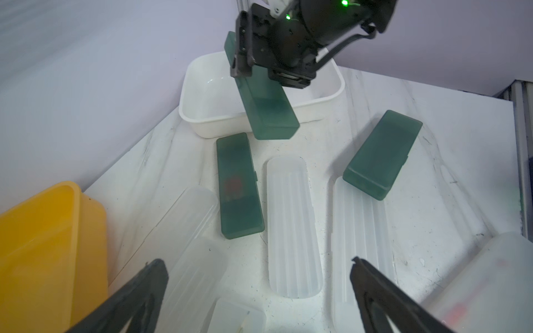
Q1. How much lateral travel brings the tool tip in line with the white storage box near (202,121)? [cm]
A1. 12.3 to the left

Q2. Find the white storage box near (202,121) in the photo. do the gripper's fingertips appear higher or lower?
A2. lower

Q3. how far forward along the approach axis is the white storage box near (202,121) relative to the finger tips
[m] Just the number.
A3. 0.319

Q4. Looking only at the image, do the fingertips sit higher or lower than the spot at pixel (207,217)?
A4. lower

